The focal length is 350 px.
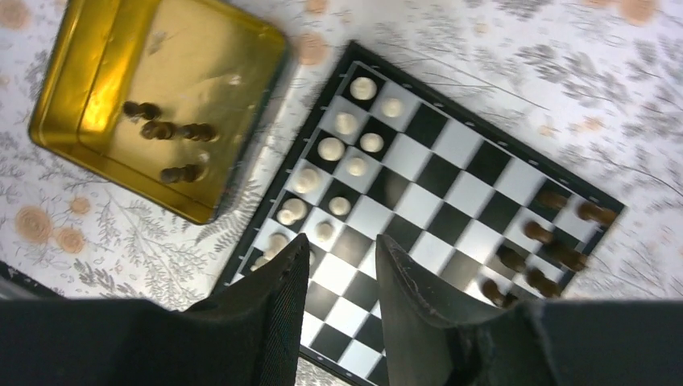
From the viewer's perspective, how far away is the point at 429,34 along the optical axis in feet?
0.994

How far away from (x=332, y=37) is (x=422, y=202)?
0.167 m

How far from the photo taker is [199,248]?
13.65 inches

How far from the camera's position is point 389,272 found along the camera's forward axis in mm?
102

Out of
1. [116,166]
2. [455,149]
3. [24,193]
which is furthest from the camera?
[24,193]

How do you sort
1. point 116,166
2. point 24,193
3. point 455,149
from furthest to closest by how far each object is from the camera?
point 24,193
point 116,166
point 455,149

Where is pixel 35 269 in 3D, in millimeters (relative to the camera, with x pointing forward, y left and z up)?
(361, 325, -76)

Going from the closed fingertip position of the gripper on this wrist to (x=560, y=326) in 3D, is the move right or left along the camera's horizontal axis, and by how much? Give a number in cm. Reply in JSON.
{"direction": "right", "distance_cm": 2.1}

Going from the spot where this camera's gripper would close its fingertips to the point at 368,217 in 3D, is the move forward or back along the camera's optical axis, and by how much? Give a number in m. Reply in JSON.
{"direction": "forward", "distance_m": 0.165}

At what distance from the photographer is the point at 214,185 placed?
330 mm

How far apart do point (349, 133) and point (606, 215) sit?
23.3 cm

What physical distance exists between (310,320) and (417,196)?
6.15 inches

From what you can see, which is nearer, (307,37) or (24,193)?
(307,37)

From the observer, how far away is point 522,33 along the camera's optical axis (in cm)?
29.8

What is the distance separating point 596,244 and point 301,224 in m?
0.265

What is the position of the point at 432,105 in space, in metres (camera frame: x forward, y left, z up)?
(0.297, -0.075, 0.078)

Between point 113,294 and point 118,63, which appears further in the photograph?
point 113,294

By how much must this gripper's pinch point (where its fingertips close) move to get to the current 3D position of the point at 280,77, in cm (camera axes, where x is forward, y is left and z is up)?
(12.4, 5.0, 11.2)

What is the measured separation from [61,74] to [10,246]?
0.669 ft

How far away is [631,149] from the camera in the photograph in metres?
0.308

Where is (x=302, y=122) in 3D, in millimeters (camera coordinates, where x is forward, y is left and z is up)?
(321, 39, 69)

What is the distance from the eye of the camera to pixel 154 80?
0.319 meters

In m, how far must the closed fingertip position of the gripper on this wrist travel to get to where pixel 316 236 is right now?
0.169

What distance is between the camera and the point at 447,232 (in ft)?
1.027

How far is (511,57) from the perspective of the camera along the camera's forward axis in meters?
0.302

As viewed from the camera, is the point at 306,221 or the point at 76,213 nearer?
the point at 306,221

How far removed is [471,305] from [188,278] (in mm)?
342
